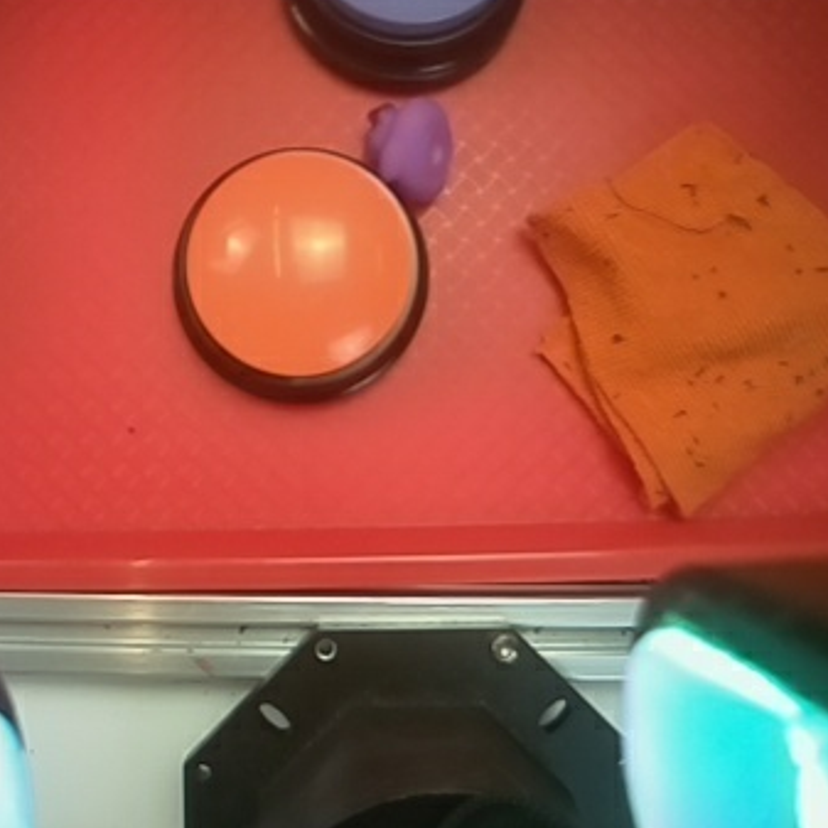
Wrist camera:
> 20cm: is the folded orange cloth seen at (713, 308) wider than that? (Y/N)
N
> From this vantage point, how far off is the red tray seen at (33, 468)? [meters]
0.281m or so.
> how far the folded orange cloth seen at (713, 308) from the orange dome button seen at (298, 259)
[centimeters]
Straight line: 13.3cm.
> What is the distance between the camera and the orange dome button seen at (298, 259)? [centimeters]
Roughly 25.4cm from the viewpoint.
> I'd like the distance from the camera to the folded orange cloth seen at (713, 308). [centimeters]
25.6cm, roughly.
